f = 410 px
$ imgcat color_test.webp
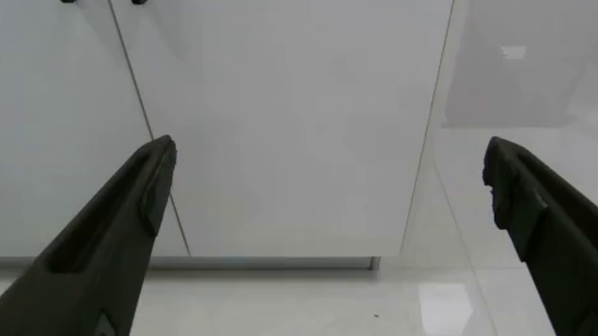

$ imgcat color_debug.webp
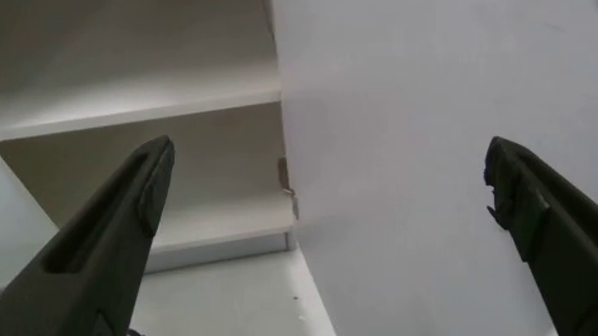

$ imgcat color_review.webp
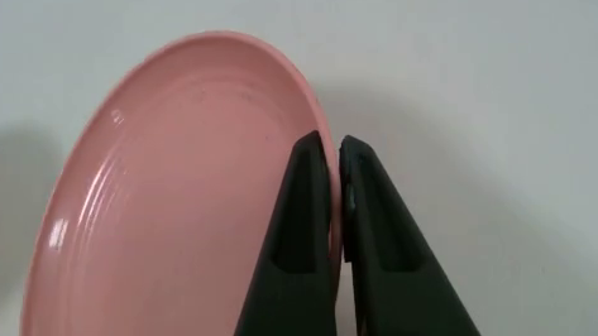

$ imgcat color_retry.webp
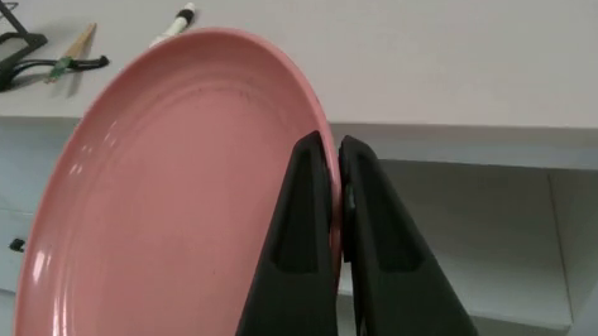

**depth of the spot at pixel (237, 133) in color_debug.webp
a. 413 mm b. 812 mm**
b.

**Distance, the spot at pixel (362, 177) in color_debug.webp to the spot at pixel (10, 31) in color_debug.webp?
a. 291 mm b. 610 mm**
b.

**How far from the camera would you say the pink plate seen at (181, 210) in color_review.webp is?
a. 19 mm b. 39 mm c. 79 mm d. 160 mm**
d.

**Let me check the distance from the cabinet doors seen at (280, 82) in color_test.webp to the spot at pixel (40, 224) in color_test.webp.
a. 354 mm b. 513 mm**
b.

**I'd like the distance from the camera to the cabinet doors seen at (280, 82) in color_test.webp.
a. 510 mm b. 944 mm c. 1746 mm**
a.

